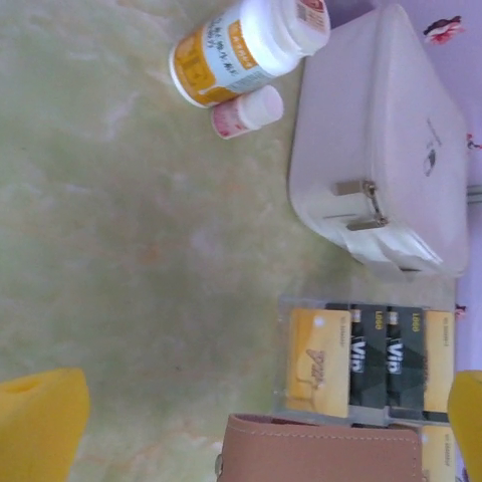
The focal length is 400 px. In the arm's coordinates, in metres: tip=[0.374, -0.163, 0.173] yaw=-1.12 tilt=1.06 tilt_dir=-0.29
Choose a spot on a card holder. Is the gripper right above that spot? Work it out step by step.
Card holder: pixel (323, 452)
Going straight down, the gripper lands at: (25, 335)
Error right in the image ≈ 0.045 m
Error up in the image ≈ -0.033 m
Image right, in the arm's axes = (cos(yaw), sin(yaw)) = (cos(-1.12), sin(-1.12)) = (0.436, -0.900)
Image up, in the arm's axes = (-sin(yaw), cos(yaw)) = (0.900, 0.436)
Move = error right × image right + error up × image up = 0.045 × (0.436, -0.900) + (-0.033) × (0.900, 0.436) = (-0.010, -0.055) m
Target = tip + move = (0.374, -0.163) + (-0.010, -0.055) = (0.364, -0.218) m
Length of the move = √((-0.010)² + (-0.055)²) = 0.056 m
Lined up (within 0.02 m)? 0.056 ≥ 0.02, so no
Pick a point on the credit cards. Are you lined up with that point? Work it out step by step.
Credit cards: pixel (363, 363)
Going straight down, the gripper lands at: (25, 335)
Error right in the image ≈ 0.245 m
Error up in the image ≈ -0.026 m
Image right, in the arm's axes = (cos(yaw), sin(yaw)) = (cos(-1.12), sin(-1.12)) = (0.436, -0.900)
Image up, in the arm's axes = (-sin(yaw), cos(yaw)) = (0.900, 0.436)
Move = error right × image right + error up × image up = 0.245 × (0.436, -0.900) + (-0.026) × (0.900, 0.436) = (0.083, -0.232) m
Target = tip + move = (0.374, -0.163) + (0.083, -0.232) = (0.457, -0.395) m
Length of the move = √(0.083² + (-0.232)²) = 0.246 m
Lined up (within 0.02 m)? 0.246 ≥ 0.02, so no
